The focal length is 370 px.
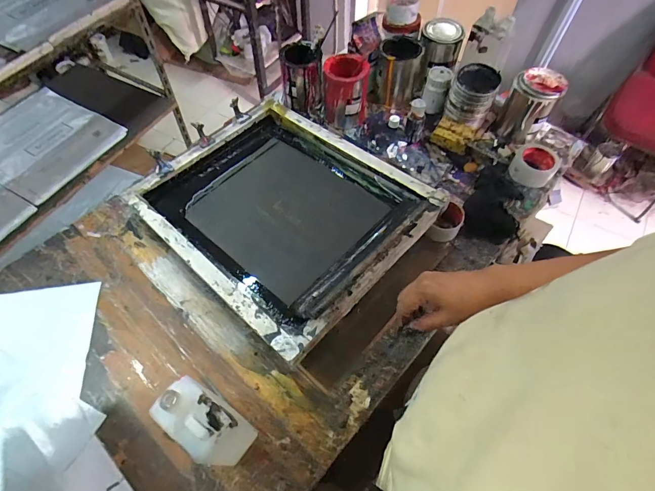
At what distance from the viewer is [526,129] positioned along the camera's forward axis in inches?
36.91

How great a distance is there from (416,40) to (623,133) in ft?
5.222

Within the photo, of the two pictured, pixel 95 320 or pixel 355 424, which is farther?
pixel 95 320

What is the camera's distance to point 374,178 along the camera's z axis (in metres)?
0.826

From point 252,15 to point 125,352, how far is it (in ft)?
6.141

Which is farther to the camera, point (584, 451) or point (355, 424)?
point (355, 424)

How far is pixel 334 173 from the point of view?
867 millimetres

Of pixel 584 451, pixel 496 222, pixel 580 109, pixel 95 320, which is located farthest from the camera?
pixel 580 109

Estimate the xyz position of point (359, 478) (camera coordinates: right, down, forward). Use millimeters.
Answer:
(111, 801, 1263)

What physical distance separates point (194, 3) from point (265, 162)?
5.243 ft

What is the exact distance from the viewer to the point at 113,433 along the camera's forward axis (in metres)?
0.616

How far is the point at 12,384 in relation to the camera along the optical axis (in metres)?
0.651

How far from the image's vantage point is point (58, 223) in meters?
1.832

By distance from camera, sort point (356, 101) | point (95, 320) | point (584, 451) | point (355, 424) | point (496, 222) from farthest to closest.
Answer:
point (356, 101) → point (496, 222) → point (95, 320) → point (355, 424) → point (584, 451)

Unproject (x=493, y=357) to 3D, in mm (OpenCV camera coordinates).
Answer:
(150, 101, 332)

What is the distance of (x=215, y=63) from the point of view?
230.9 cm

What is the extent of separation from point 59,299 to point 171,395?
0.463 m

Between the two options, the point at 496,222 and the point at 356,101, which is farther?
the point at 356,101

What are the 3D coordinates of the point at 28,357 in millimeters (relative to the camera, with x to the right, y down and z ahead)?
(-552, 207, 678)

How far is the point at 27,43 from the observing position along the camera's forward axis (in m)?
1.103

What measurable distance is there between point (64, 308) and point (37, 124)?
4.000ft

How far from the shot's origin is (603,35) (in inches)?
74.64

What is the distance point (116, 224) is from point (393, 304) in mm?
646
